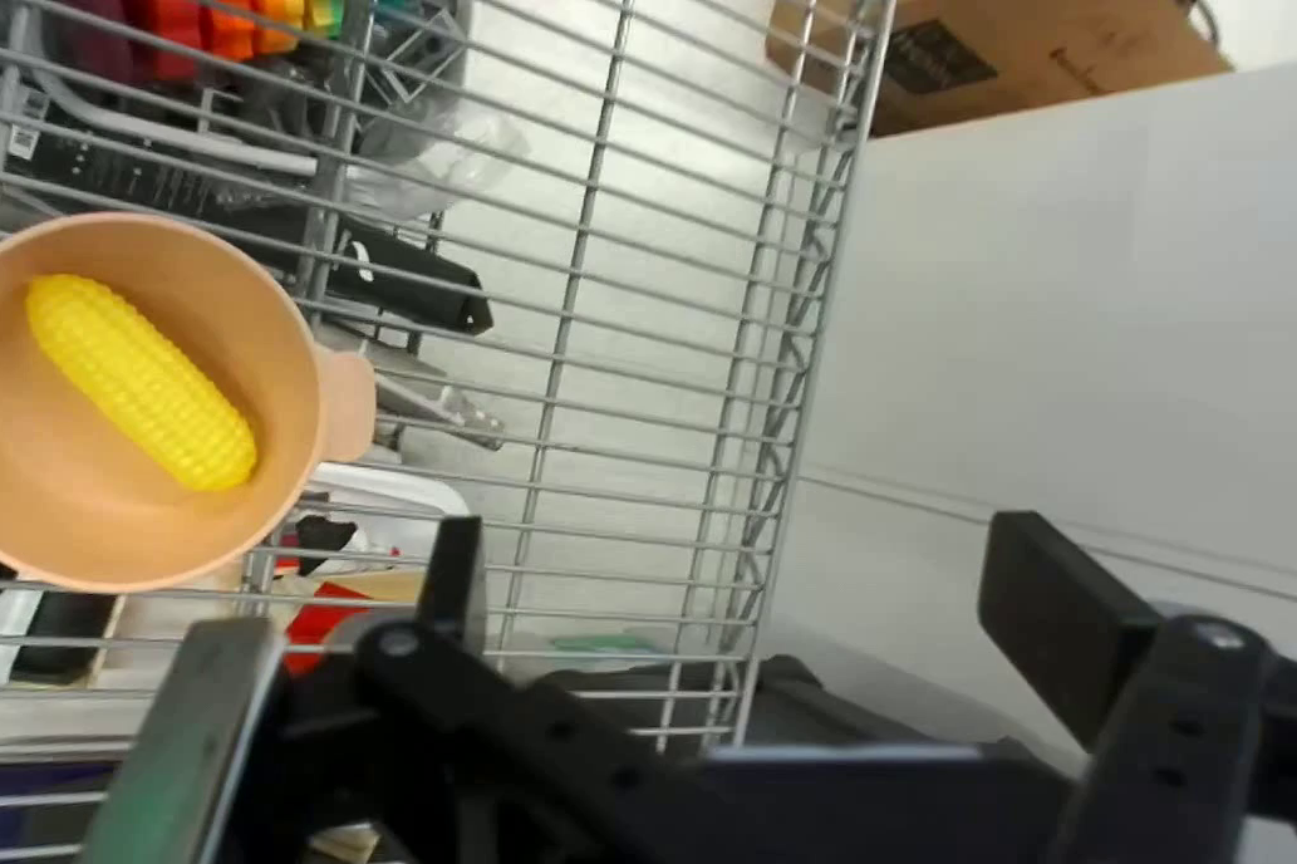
Width across the toy corn cob @ (x=103, y=343), please. Report lengths in metres. No need to be exact.
0.03 meters
